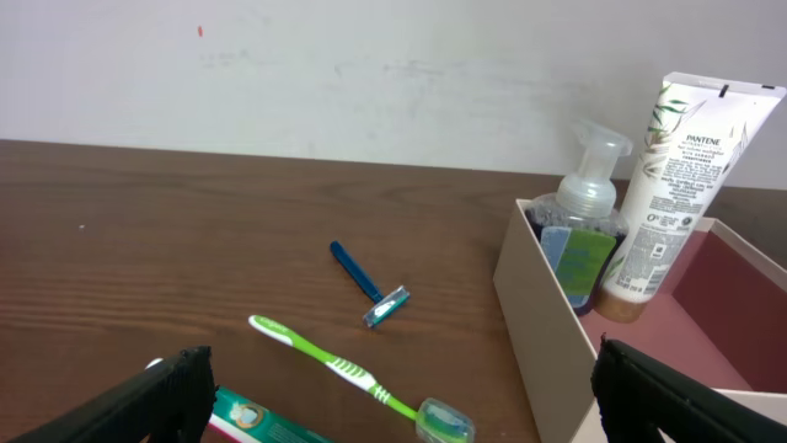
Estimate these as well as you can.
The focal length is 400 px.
[request] Looking at this frame, how far are the fingertips from the blue ribbed handle (inches)? Just the number.
[reply] 11.2
[request] Move the jaws to point at the tube: how far each way (inches)? Just the number. Positive means right and down.
[reply] (8.7, -0.8)
[request] Ignoring left-right and up-down, how far ahead of the fingers along the approach axis is the green-and-white toothbrush (inches)? Just the number.
[reply] 3.6
[request] how much do we shift the wrist sideways to center the fingers on the green-and-white toothbrush
I need it in inches. Just the number. Count right as positive.
[reply] 1.1
[request] How far apart are the jaw tips and the bottle located at column 581, row 228 (inches)? Just the number.
[reply] 10.1
[request] Would moving the gripper 18 in in its pointing direction leave it still before the tube? Answer yes or no.
[reply] no
[request] In the tool frame, what's the up-or-down component of the offset to the green-and-white toothbrush from the tool axis (inches)? Just the number. Count down as positive.
[reply] 5.6
